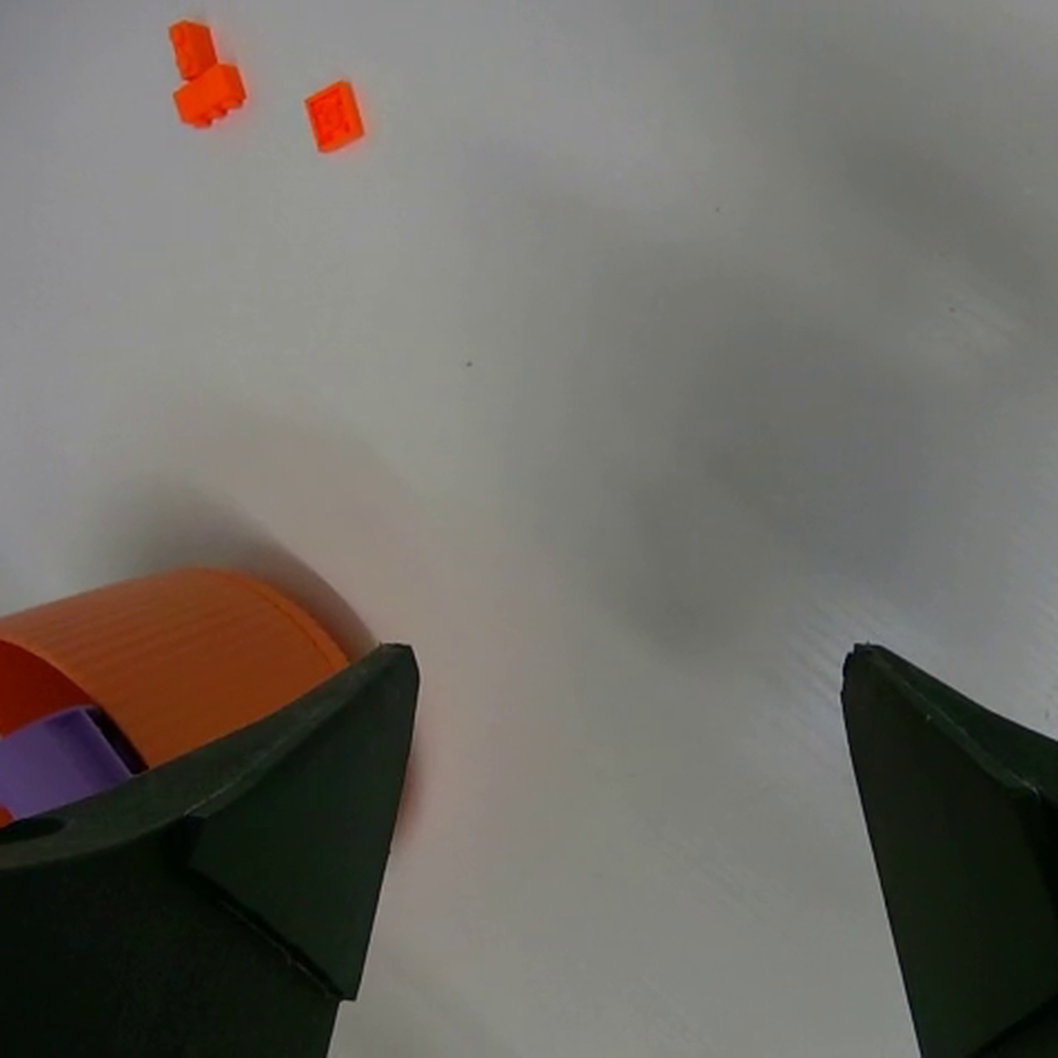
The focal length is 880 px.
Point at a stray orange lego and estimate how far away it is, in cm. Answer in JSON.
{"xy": [333, 114], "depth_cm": 26.7}
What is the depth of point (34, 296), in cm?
35.0
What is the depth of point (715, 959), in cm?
28.7
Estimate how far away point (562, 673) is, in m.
0.285
